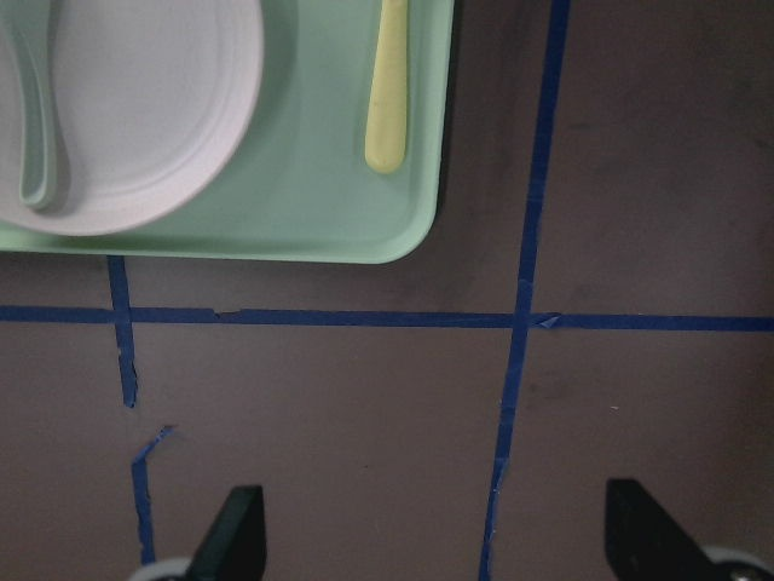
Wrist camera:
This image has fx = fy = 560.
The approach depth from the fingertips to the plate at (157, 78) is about 14.7 cm.
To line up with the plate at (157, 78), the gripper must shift left.
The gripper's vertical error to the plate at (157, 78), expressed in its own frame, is 15.5 cm up.
